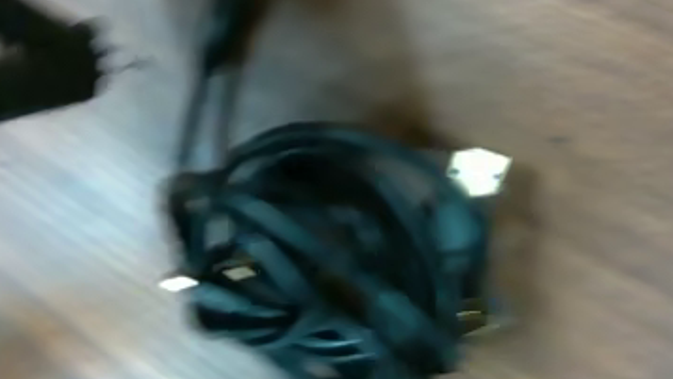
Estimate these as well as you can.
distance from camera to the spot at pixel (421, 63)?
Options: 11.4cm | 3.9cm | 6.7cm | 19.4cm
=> 19.4cm
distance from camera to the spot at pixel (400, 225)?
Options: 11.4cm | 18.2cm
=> 18.2cm
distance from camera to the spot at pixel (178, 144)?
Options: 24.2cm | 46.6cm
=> 24.2cm
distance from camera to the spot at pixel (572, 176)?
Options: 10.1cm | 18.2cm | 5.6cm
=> 18.2cm
